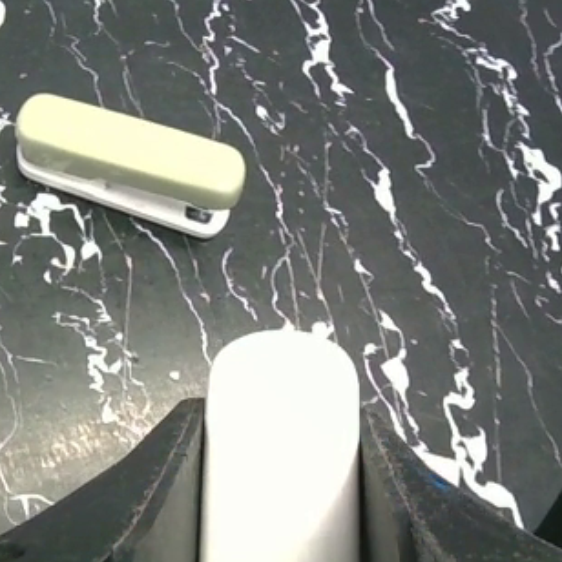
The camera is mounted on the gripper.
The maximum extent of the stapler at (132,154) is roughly 4.0 inches.
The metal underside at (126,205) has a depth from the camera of 13.9 inches.
